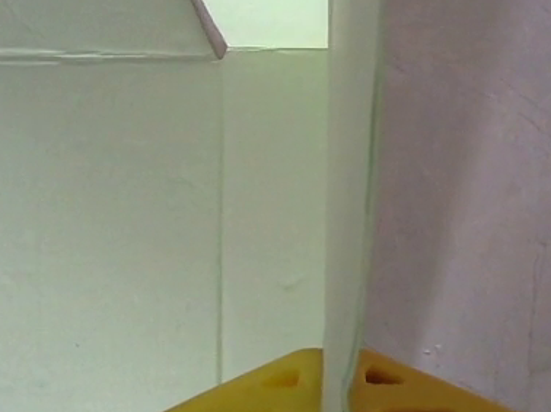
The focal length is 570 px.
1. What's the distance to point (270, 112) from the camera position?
0.177 metres
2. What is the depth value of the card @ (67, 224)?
0.189 metres
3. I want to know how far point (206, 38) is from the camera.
0.177 metres
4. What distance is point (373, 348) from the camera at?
0.187 metres
